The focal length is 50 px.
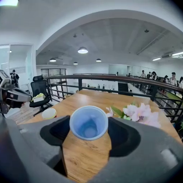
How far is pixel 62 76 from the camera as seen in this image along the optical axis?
3.683ft

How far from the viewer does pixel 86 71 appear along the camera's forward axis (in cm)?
643.3

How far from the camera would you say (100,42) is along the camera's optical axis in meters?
3.286

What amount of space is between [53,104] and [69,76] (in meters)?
1.233

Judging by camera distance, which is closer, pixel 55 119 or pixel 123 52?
pixel 55 119

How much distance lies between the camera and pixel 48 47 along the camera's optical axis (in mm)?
2581

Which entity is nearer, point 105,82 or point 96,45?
point 96,45

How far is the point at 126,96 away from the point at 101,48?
17.781 feet

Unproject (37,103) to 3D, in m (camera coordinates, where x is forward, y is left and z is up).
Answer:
(0.877, 1.199, -0.289)

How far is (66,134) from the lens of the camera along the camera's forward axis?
7.0 centimetres

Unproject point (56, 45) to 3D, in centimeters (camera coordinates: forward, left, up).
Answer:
(279.8, 253.7, 339.8)

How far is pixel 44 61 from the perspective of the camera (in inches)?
132.50

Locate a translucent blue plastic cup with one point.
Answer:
(89, 123)

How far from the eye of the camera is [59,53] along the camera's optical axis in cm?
402.2

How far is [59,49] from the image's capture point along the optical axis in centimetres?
336.6

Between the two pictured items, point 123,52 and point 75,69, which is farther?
point 75,69

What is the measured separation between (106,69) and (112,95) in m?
5.698

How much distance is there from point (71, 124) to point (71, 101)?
1.446 feet
